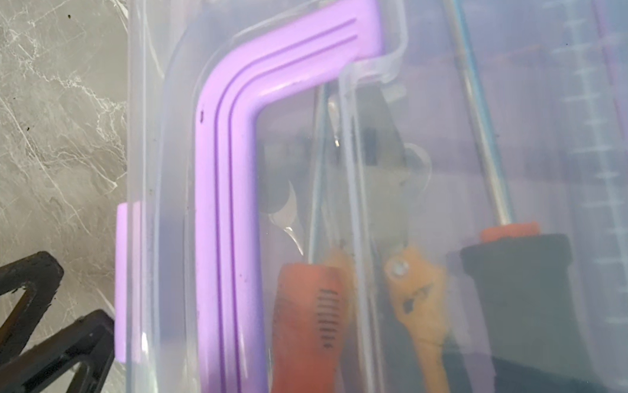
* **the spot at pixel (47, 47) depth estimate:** 278 mm
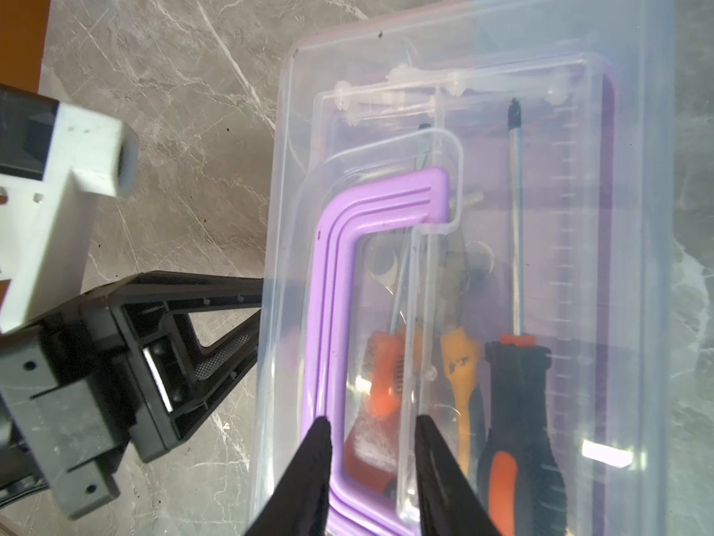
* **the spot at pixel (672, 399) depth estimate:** 170 mm
